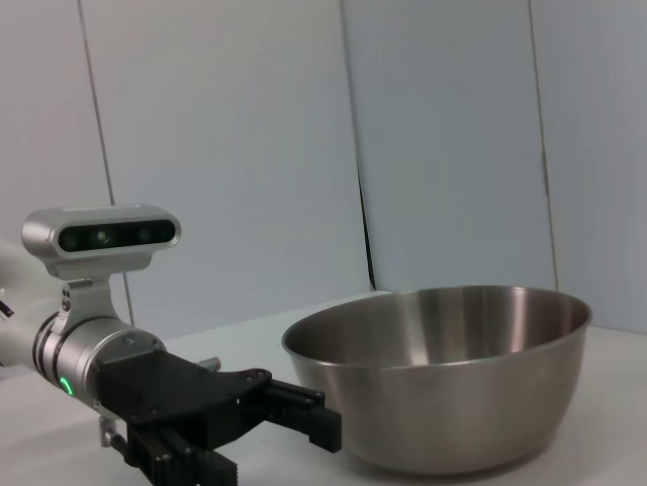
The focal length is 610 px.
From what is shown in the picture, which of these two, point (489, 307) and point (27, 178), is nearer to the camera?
point (489, 307)

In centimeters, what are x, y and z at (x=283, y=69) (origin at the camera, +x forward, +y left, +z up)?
(89.8, 6.8, 25.6)

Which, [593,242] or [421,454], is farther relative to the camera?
[593,242]

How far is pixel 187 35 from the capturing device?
32.74 inches

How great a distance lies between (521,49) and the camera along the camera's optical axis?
66.5 centimetres

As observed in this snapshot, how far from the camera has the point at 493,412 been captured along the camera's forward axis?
360 millimetres

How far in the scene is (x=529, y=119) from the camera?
67.6cm

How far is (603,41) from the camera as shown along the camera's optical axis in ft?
1.92

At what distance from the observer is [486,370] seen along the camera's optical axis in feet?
1.15

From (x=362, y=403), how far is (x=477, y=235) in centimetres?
45.2

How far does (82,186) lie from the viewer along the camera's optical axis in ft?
2.58

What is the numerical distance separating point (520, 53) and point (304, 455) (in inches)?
18.72

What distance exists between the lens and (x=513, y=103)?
2.272ft

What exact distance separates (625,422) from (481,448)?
0.446 feet

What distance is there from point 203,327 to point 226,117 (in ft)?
0.98

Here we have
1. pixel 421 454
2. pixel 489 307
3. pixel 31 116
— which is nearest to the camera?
pixel 421 454

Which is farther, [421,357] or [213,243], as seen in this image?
[213,243]

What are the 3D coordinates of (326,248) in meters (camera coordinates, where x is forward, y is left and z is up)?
(0.951, 0.007, -0.006)

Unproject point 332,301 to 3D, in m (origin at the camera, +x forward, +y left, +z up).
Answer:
(0.959, -0.003, -0.089)

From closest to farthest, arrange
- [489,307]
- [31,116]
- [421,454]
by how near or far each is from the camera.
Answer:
[421,454], [489,307], [31,116]

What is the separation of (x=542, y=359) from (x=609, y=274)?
322mm

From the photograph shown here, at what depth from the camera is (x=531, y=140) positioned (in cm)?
67.9

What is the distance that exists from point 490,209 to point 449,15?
0.24 m
